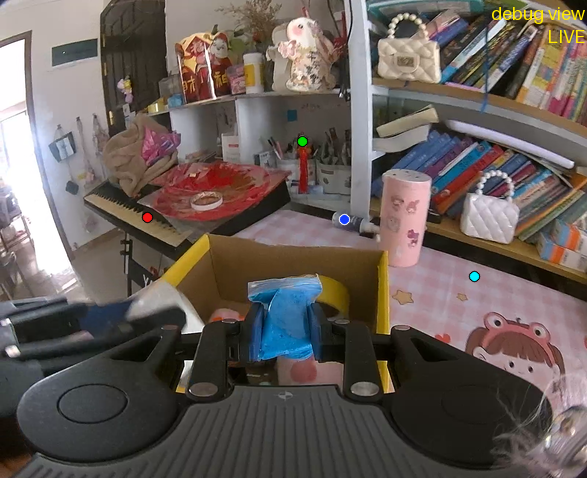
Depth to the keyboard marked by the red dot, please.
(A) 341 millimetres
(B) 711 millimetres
(B)
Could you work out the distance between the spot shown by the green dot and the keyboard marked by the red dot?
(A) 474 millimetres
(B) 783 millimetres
(A)
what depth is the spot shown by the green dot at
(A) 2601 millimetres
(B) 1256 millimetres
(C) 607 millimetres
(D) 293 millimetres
(C)
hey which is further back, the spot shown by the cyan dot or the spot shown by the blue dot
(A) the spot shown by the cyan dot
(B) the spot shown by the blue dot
(B)
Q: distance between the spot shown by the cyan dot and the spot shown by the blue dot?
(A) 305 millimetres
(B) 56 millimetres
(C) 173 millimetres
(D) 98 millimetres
(A)
